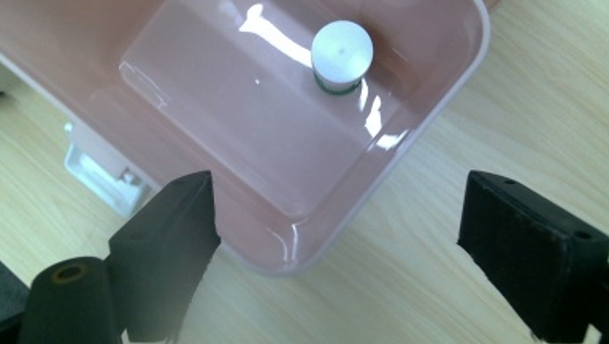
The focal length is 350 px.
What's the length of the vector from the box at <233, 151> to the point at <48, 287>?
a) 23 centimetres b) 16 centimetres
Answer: a)
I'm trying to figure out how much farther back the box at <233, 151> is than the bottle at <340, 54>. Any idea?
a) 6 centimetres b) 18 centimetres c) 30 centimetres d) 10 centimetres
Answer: a)
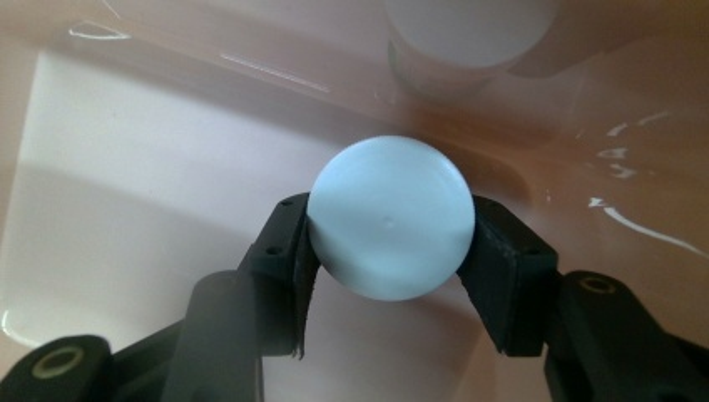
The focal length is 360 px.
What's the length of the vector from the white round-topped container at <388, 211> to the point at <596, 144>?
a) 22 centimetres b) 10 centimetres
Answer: b)
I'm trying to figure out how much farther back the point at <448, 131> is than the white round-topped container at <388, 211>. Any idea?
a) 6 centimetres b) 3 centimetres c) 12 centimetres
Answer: a)
